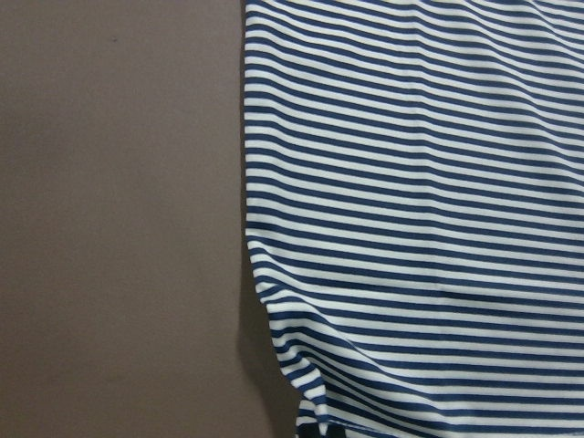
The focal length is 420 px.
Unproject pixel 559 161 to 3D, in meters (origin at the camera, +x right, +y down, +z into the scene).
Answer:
(0.137, -0.030, 0.216)

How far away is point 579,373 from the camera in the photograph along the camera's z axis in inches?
7.76

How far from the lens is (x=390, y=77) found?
206mm

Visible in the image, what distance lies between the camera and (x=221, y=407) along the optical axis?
163 millimetres

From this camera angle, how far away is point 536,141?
216 millimetres

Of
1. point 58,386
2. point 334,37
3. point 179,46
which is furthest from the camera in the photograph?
point 334,37

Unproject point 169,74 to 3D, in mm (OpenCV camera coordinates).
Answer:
(-52, -62, 180)

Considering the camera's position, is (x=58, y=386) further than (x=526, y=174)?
No

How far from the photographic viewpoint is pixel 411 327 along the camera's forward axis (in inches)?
7.25

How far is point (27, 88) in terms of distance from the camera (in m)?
0.166

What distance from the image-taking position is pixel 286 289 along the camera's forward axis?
0.557 ft

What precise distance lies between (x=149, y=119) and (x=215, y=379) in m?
0.107

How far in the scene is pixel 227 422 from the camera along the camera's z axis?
163 millimetres

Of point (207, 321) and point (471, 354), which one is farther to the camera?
point (471, 354)

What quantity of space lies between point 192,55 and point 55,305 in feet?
0.378

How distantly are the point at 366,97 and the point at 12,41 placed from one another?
0.151m

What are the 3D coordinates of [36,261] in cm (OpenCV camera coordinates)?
(-9.5, 1.5, 15.7)

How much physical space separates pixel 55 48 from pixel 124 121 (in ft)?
0.133

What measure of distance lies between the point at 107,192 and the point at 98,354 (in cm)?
6.2

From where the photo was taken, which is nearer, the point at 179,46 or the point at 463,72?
the point at 179,46

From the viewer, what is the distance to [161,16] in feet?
0.601

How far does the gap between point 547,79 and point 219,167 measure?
18.3 centimetres

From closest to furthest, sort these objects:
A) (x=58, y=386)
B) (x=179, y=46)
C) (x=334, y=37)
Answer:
1. (x=58, y=386)
2. (x=179, y=46)
3. (x=334, y=37)
